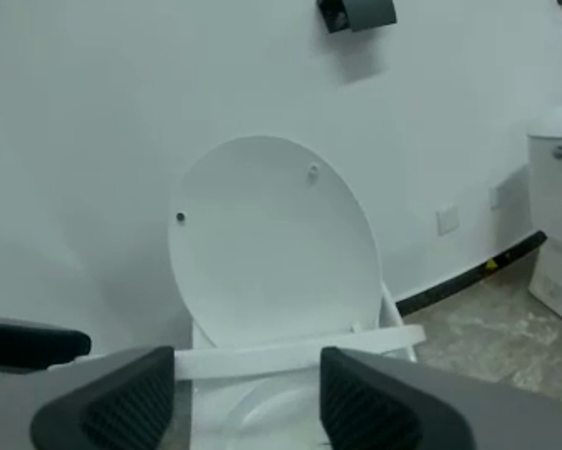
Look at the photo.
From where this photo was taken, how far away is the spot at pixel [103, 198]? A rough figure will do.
26 in
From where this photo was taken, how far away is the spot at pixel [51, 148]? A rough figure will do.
23 in
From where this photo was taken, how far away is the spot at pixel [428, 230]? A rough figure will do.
32 in
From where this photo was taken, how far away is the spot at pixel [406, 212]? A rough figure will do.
31 in
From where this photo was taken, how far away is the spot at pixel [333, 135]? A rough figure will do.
27 in
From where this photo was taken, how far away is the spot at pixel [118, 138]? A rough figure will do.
24 in
